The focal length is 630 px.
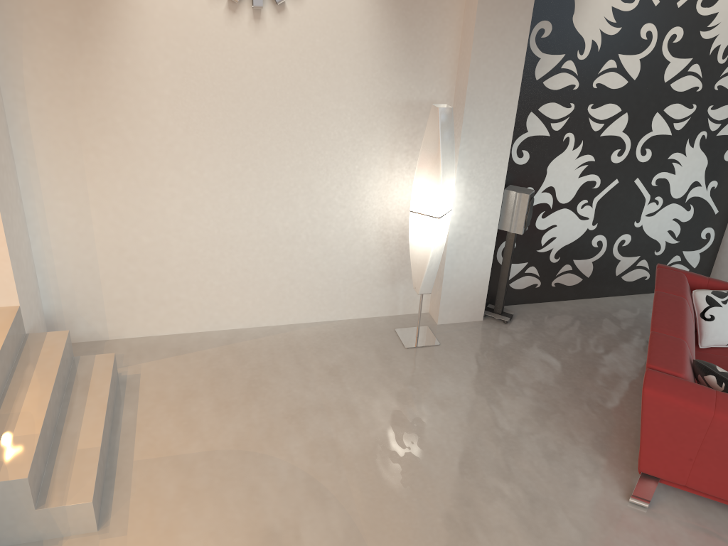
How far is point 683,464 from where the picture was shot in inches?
133

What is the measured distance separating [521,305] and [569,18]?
231cm

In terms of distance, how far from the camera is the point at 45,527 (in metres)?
3.02

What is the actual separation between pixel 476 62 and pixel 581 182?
4.89ft

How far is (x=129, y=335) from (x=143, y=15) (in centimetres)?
224

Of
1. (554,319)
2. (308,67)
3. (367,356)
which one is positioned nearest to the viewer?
(308,67)

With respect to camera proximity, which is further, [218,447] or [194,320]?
[194,320]

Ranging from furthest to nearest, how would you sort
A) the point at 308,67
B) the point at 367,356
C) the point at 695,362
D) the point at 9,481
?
the point at 367,356 > the point at 308,67 > the point at 695,362 > the point at 9,481

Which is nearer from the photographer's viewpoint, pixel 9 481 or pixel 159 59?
pixel 9 481

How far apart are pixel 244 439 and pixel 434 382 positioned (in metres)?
1.37

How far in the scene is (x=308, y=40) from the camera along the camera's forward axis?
407 cm

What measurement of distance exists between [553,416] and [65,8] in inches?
153

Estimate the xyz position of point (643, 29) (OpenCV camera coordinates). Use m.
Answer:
(2.05, -1.79, 4.63)

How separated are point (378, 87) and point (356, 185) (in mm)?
709

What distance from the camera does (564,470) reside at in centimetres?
368

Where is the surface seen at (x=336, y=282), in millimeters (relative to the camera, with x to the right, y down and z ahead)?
(-213, 75, 4913)

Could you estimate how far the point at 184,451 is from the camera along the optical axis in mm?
3639

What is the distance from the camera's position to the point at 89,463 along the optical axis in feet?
10.6

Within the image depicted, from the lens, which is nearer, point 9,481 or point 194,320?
point 9,481

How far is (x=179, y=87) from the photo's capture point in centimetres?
399

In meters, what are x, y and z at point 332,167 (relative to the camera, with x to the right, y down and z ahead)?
(-0.23, -0.75, 4.49)

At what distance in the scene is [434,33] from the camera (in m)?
4.26

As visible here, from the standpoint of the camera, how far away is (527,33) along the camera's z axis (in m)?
4.21
